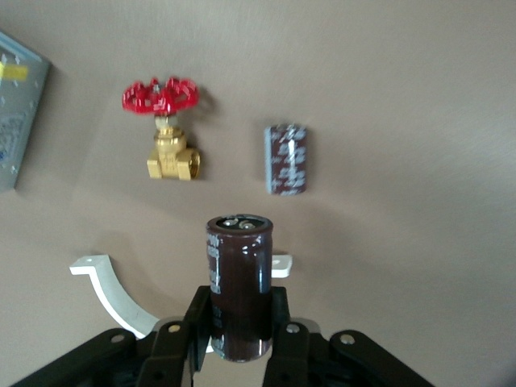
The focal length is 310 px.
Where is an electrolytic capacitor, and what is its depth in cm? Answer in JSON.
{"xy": [239, 287], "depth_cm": 13.2}
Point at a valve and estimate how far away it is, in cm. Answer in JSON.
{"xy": [165, 129], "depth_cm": 22.5}
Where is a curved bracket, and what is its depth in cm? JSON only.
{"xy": [109, 290], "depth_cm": 29.1}
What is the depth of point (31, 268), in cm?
32.3
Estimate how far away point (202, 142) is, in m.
0.249
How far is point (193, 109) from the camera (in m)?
0.242
